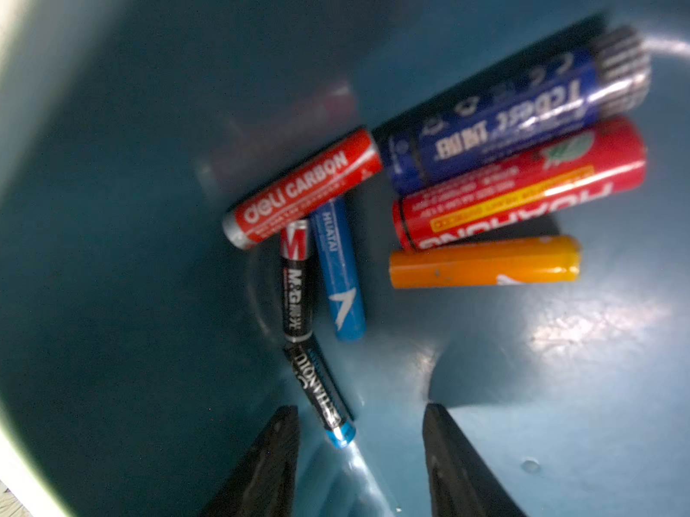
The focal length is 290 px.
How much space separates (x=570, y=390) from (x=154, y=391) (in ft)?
0.37

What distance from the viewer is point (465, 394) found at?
0.10 meters

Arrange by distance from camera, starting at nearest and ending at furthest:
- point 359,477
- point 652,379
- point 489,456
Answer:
point 652,379, point 489,456, point 359,477

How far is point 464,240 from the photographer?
74mm

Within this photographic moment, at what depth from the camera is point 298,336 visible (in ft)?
0.33

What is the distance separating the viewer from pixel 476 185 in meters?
0.06

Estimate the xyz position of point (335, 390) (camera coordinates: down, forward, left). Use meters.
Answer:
(0.048, 0.112, 0.003)

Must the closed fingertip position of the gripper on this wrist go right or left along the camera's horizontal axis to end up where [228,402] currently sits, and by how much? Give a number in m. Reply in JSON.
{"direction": "left", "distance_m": 0.041}

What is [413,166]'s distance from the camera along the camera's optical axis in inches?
2.47

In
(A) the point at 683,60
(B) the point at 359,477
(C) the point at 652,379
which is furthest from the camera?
(B) the point at 359,477

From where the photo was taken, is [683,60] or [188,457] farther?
[188,457]

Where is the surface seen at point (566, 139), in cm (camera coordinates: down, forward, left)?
(-2.2, 5.3, -4.3)

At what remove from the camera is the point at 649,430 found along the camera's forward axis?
0.08 m

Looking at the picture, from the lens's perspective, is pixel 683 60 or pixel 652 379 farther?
pixel 652 379

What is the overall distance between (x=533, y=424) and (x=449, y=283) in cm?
5.7

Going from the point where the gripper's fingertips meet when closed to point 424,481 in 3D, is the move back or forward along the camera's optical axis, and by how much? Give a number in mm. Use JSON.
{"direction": "forward", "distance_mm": 21}

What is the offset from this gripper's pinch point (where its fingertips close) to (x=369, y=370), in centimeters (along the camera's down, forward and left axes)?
(-1.1, 1.0, -0.3)

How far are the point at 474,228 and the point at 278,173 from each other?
54mm

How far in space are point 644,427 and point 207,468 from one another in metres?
0.12

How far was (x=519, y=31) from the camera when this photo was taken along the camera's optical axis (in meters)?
0.06

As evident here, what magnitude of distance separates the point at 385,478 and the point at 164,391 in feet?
0.32

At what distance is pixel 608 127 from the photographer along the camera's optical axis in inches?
1.99

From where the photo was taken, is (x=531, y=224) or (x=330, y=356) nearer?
(x=531, y=224)

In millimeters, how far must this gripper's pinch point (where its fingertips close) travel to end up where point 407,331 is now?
30

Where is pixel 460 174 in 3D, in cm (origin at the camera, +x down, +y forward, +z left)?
(-1.7, 6.3, -2.6)

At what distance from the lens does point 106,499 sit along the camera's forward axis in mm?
67

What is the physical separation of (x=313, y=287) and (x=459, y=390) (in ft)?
0.19
